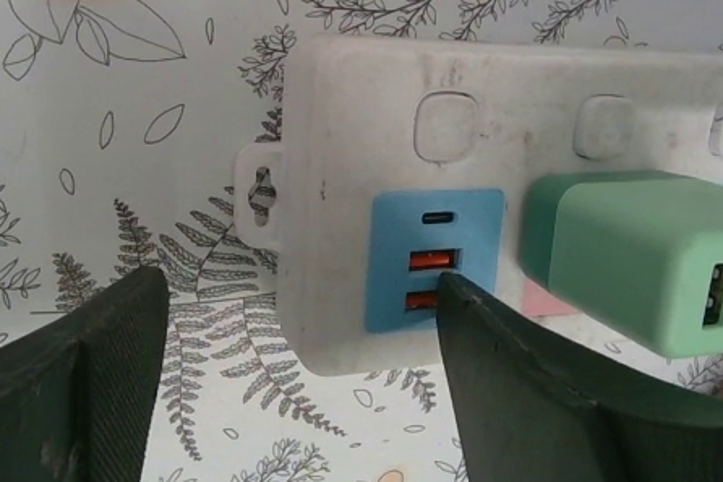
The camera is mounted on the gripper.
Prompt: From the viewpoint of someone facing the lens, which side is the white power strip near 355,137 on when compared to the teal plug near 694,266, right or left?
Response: Right.

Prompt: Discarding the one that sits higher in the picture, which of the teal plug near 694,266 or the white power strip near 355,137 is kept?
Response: The teal plug.

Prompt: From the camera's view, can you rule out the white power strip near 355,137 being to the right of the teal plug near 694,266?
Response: Yes.

